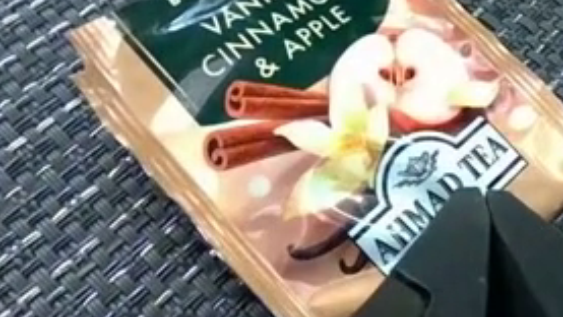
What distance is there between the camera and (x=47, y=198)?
0.560 ft

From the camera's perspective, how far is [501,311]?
0.083m

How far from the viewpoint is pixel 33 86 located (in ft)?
0.595

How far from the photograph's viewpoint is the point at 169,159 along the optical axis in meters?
0.129

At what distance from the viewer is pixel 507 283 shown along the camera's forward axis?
80 millimetres

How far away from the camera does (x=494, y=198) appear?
0.097m

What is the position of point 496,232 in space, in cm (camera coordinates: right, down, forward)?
(2.8, 1.0, 8.4)

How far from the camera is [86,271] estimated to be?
0.164m

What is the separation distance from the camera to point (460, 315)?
65 millimetres

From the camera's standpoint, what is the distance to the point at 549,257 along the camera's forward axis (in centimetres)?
7.5
